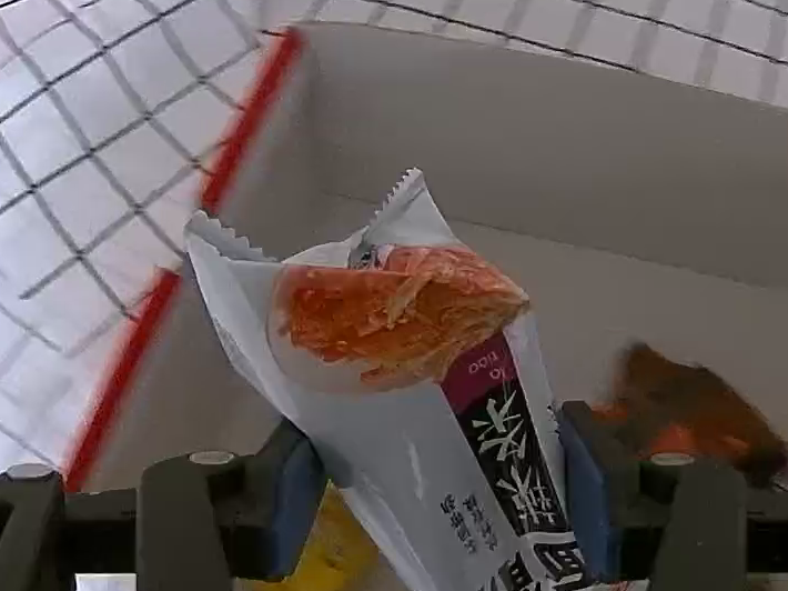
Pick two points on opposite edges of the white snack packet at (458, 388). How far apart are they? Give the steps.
Actual size ≈ 4.0 cm
Opposite edges: (336, 484), (534, 330)
Size in the image = √((534 − 336)² + (484 − 330)²) = 251 px
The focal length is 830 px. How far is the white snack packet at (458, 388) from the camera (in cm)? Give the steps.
Depth = focal length × actual size / size in the image = 830 × 4.0 / 251 = 13.2 cm
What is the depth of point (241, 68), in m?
0.451
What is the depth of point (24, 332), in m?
0.355
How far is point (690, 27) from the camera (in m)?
0.470
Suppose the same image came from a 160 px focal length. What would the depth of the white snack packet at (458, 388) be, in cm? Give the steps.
Depth = focal length × actual size / size in the image = 160 × 4.0 / 251 = 2.5 cm
